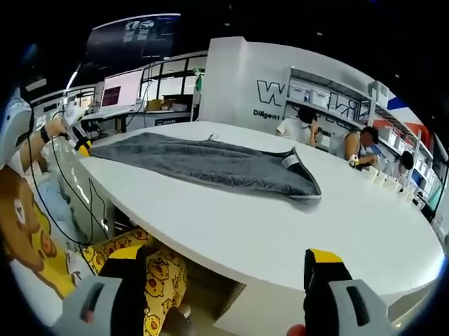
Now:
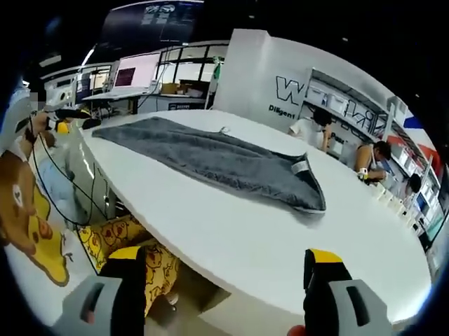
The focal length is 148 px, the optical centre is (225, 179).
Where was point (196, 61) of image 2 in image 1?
[177, 75]
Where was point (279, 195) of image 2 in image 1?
[273, 187]
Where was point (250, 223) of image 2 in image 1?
[249, 215]
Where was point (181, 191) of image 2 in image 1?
[179, 194]
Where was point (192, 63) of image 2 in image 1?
[173, 77]
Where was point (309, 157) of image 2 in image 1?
[297, 151]
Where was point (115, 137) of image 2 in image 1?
[108, 154]
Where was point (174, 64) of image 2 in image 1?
[156, 81]
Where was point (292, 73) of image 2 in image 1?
[271, 75]
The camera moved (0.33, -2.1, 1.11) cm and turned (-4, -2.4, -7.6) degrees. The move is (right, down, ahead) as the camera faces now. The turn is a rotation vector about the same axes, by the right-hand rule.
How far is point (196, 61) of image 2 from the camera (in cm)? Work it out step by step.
Match in image 1: (177, 75)
Lens distortion: too large to triangulate
Depth by eye ≈ 314.8 cm
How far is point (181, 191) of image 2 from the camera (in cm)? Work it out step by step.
Match in image 1: (179, 194)
Lens distortion: small
Without the rotation = (179, 194) rotated by (4, 2.4, 7.6) degrees = (185, 178)
Shift in y = 178 - 191 = -13 px
Pixels from centre = 178 - 179 = -1 px
Depth = (focal length × move down - pixels from centre × move ahead) / shift = (148 × (-2.1) - (-1) × 1.11) / (-13) = (-310.8 - (-1.11)) / (-13) = -309.69 / (-13) = 23.8 cm
